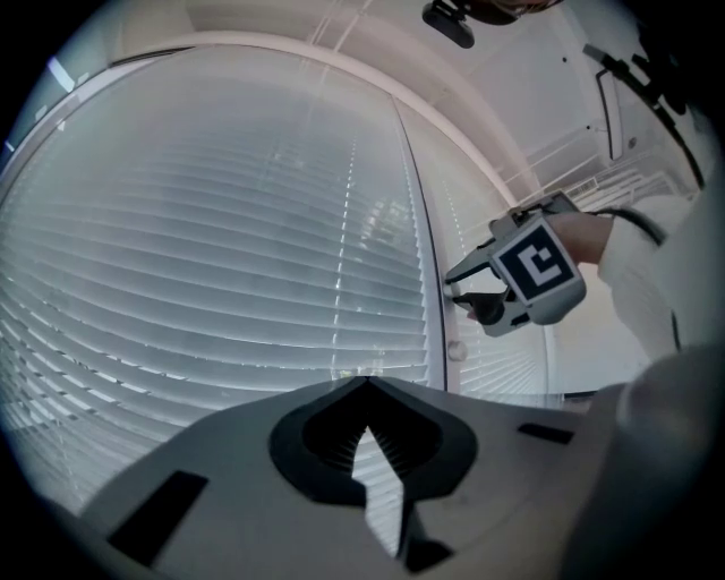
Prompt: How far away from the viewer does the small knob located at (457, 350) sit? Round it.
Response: 23 centimeters

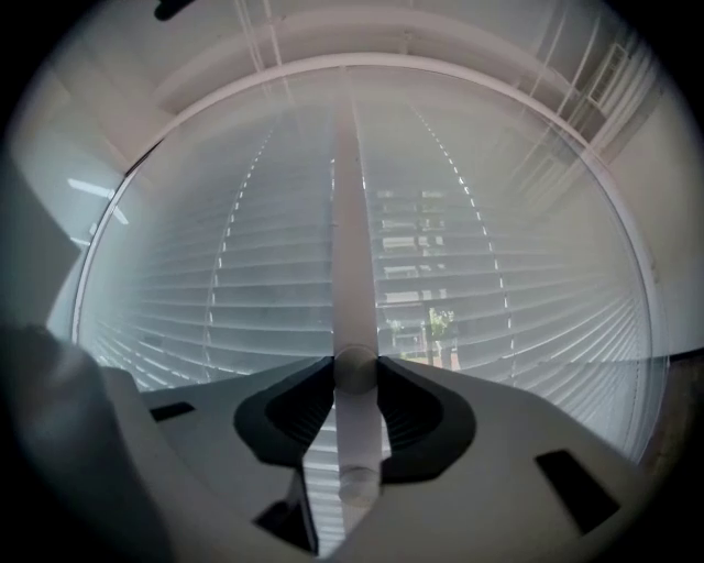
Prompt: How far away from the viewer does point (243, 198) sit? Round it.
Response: 21 centimeters

